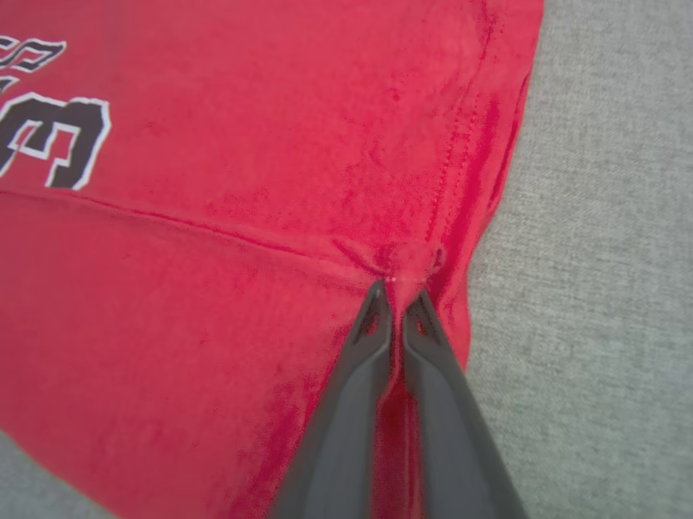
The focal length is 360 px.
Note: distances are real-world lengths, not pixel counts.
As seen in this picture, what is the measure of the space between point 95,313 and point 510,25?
0.177 meters

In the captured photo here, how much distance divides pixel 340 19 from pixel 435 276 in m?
0.119

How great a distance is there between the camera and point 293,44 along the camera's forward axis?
145 millimetres

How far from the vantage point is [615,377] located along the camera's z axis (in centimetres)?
8.4

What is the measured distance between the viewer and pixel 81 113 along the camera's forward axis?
15.7 cm

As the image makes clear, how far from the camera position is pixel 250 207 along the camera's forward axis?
12.2 cm

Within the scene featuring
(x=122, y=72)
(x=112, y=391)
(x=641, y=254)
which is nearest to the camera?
(x=641, y=254)

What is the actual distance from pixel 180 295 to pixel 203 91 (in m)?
0.083

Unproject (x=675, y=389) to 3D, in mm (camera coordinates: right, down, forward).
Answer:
(83, 33, 80)

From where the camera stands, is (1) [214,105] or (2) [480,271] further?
(1) [214,105]

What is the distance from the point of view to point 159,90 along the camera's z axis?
0.150 meters

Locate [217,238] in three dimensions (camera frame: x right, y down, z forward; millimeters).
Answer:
(-42, -7, 120)

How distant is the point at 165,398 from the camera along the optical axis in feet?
0.353

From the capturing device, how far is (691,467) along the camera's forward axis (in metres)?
0.074

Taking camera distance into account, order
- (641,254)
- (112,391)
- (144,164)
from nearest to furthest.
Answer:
(641,254) < (112,391) < (144,164)

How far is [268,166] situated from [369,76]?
0.166ft

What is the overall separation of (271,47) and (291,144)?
0.170 feet

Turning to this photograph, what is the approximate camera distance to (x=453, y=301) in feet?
0.315

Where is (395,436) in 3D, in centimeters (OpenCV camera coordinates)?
(1.2, 4.4, 8.8)

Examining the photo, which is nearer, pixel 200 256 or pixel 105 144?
pixel 200 256

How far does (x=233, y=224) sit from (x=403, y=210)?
0.183 ft

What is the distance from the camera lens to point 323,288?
0.348 feet
